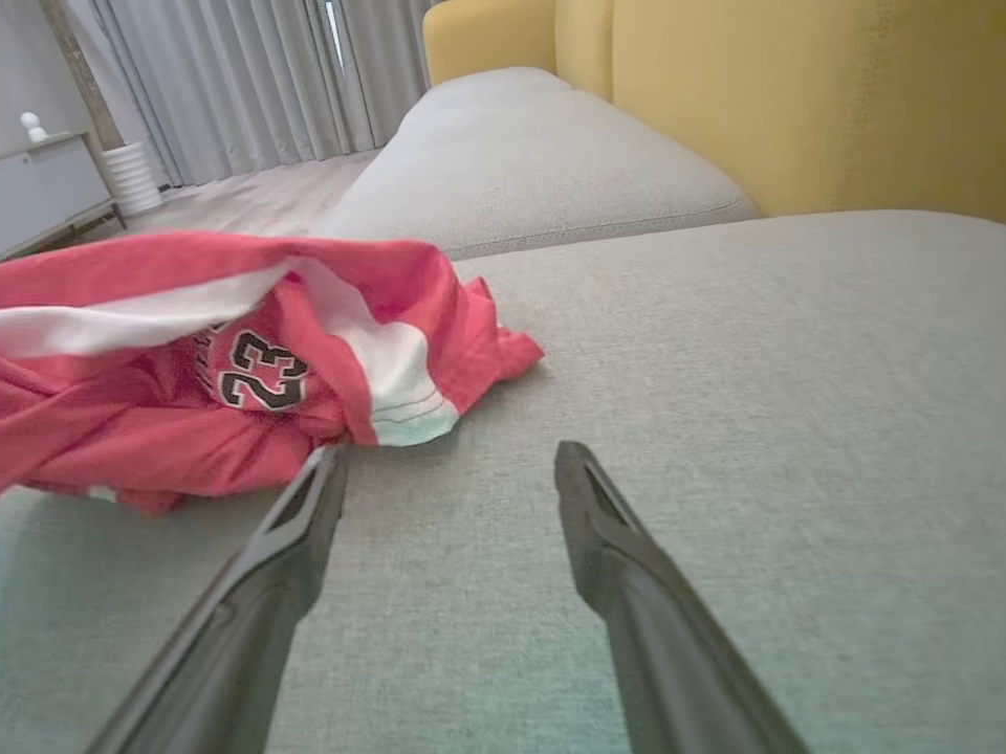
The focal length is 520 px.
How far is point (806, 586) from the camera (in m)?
0.151
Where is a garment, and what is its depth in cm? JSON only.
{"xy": [87, 418], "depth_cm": 17.0}
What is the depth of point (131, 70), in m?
3.243
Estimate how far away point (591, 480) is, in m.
0.090
